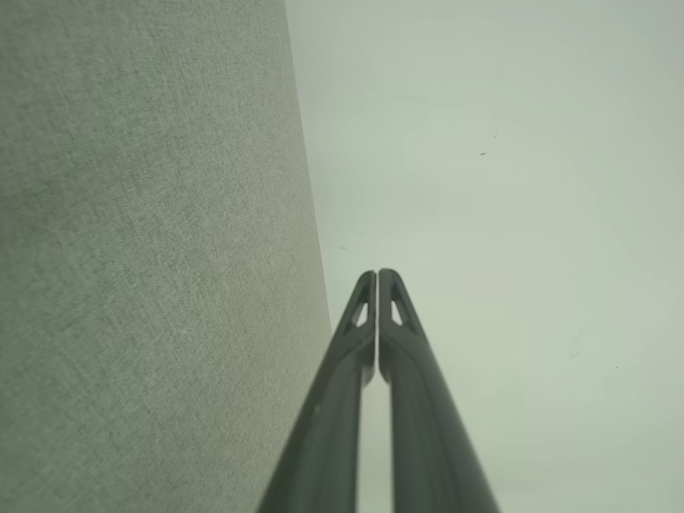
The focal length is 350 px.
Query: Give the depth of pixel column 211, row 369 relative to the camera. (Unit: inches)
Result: 9.2 in
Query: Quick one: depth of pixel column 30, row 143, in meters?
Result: 0.130 m
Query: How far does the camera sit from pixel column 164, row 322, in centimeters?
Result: 19.3 cm
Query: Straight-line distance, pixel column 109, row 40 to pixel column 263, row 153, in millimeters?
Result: 162 mm
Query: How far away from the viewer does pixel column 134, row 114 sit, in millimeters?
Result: 175 mm
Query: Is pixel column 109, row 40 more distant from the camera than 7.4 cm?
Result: Yes
